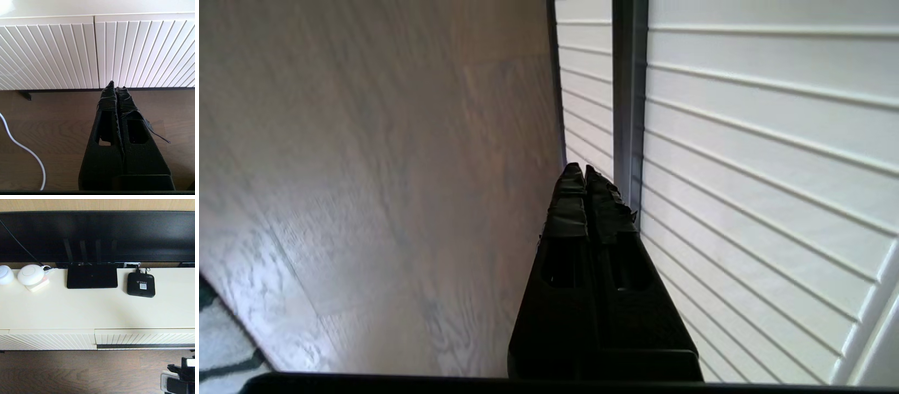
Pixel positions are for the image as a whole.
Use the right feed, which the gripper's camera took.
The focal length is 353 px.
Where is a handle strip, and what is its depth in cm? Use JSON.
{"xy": [630, 81], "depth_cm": 22.7}
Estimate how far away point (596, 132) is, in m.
0.322
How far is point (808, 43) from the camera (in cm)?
13.2
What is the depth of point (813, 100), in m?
0.136
